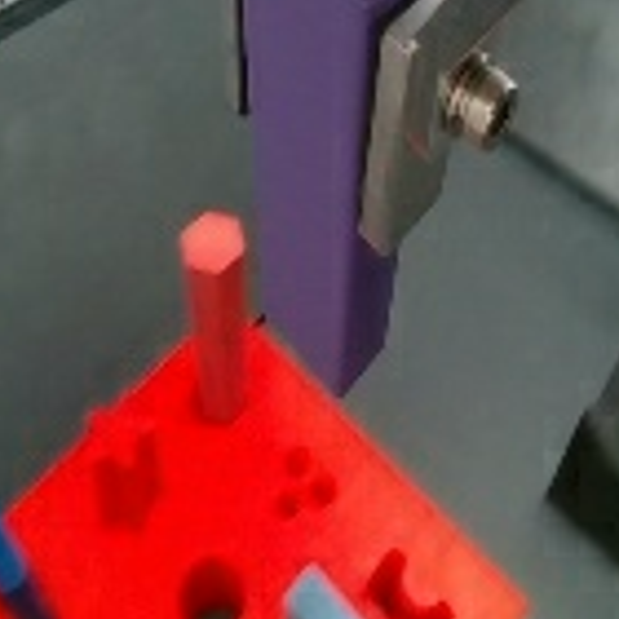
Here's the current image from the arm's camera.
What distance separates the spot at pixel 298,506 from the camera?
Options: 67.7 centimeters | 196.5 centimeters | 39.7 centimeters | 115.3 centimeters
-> 39.7 centimeters
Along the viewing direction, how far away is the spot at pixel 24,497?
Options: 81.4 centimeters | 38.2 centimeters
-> 38.2 centimeters
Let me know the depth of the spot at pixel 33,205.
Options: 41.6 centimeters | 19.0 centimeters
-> 41.6 centimeters
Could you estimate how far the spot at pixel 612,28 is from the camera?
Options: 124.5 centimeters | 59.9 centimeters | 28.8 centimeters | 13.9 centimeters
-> 59.9 centimeters
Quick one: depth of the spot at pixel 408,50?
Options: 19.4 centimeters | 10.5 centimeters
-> 10.5 centimeters
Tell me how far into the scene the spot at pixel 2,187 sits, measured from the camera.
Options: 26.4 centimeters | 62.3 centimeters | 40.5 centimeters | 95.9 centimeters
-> 40.5 centimeters
